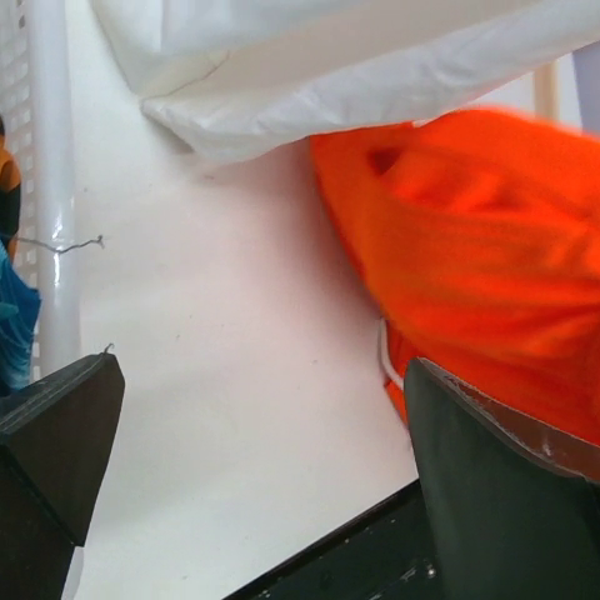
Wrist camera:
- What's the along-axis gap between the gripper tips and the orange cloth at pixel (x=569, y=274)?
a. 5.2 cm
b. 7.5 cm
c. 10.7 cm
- c. 10.7 cm
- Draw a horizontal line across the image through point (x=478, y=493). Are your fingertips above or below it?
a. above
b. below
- a. above
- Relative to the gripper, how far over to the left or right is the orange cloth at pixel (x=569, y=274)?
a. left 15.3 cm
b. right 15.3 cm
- b. right 15.3 cm
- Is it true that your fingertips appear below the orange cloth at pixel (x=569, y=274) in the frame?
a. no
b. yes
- b. yes
